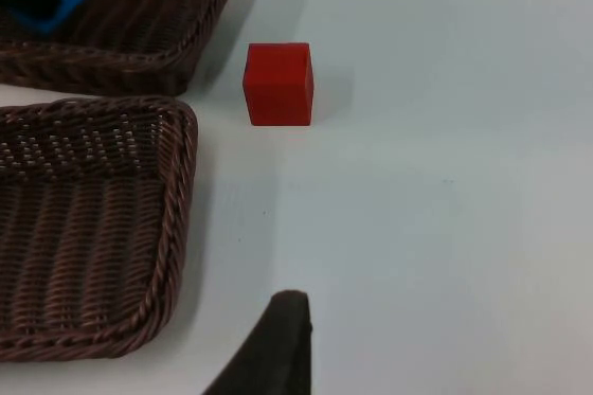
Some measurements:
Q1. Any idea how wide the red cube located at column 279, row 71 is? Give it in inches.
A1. 2.1in

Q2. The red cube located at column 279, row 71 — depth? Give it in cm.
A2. 50.2cm

